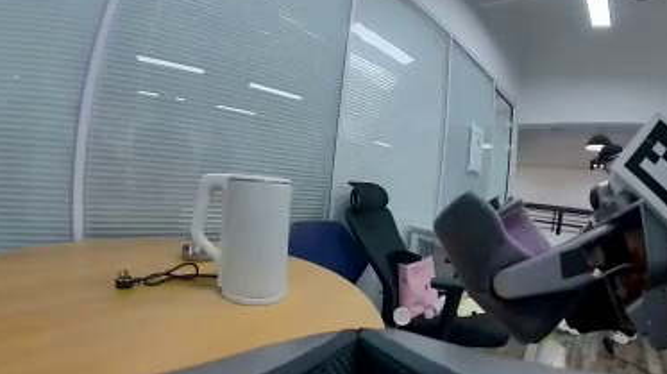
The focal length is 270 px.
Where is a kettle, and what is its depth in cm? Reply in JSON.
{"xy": [253, 240], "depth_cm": 50.7}
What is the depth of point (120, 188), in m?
0.754
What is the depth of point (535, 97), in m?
3.515
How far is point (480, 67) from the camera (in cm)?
260.8
